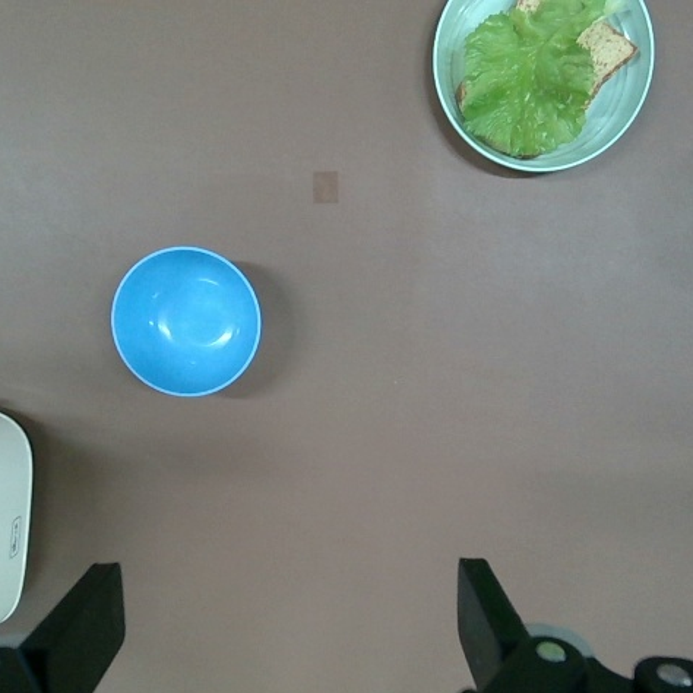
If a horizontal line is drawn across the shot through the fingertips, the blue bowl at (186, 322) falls above it.
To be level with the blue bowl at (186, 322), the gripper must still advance 0.395 metres.
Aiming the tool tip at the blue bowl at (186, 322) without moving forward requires 0.130 metres left and 0.062 metres up.
